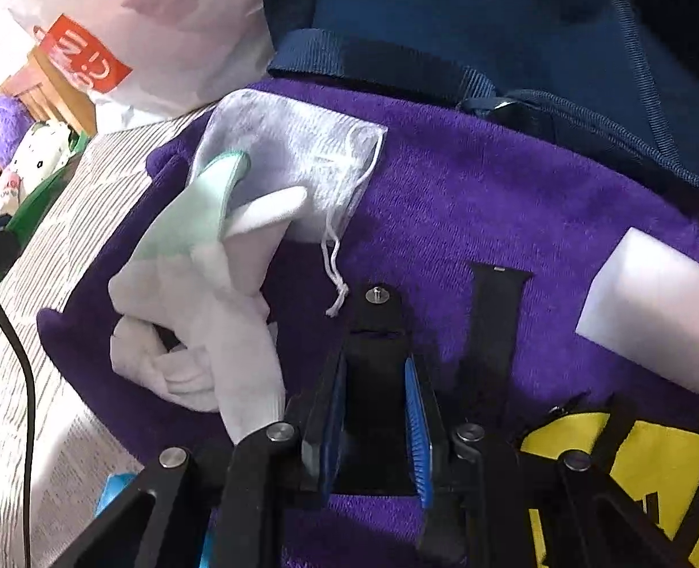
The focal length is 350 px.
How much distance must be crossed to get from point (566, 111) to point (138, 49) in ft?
0.957

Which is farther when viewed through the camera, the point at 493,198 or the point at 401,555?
the point at 493,198

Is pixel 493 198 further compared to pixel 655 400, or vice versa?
pixel 493 198

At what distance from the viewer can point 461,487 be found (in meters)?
0.067

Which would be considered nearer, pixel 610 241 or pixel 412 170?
pixel 610 241

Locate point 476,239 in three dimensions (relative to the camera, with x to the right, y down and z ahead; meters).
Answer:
(0.061, -0.021, 0.162)

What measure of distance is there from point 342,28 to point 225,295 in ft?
0.601

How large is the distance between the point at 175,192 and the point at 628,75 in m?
0.265

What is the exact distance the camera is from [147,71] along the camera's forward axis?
0.705 ft

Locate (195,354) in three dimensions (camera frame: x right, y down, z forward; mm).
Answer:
(-70, 32, 146)

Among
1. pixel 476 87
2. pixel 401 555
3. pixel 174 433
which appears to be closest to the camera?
pixel 401 555

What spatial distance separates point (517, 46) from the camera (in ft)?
0.489

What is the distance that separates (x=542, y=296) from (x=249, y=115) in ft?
0.624

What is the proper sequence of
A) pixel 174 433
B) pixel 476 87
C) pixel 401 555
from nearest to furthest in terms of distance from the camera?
pixel 401 555 → pixel 174 433 → pixel 476 87

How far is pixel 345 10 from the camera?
182 mm

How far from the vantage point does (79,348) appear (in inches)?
5.61

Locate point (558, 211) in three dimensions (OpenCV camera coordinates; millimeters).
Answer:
(104, -36, 151)

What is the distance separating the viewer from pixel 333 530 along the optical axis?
0.118m

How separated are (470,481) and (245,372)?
0.091 meters

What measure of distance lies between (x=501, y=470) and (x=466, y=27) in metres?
0.214

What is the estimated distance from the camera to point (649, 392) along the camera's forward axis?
11.2 cm

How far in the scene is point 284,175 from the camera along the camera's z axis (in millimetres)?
189

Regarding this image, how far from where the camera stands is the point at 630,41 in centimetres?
10.4
